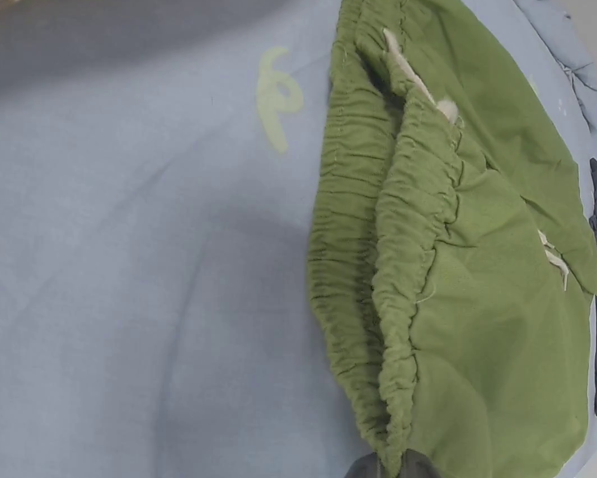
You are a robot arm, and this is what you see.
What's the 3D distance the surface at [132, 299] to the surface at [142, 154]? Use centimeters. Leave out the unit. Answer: 4.9
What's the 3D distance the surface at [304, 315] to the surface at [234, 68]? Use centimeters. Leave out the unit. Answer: 10.9
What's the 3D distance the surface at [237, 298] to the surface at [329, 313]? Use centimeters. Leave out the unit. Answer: 3.4
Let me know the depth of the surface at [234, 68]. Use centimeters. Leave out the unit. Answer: 12.5
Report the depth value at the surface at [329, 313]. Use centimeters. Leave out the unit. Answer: 10.7
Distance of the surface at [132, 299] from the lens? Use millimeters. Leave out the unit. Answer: 92
